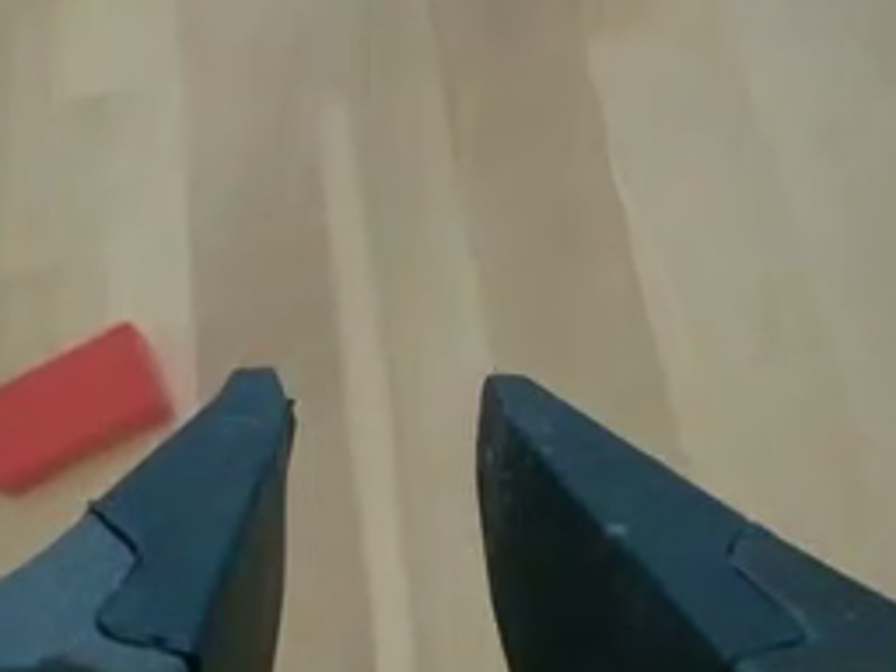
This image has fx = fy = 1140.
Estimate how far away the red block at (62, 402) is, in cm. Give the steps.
Physical size ≈ 3.2 cm
Edges: (44, 364), (86, 452)
Size in the image = sqrt((86 - 44)^2 + (452 - 364)^2) = 98 px
Depth = focal length * physical size / size in the image = 1140 * 3.2 / 98 = 37.2 cm
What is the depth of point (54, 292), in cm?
39.1
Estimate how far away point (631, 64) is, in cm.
38.0
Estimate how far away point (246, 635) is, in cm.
7.5
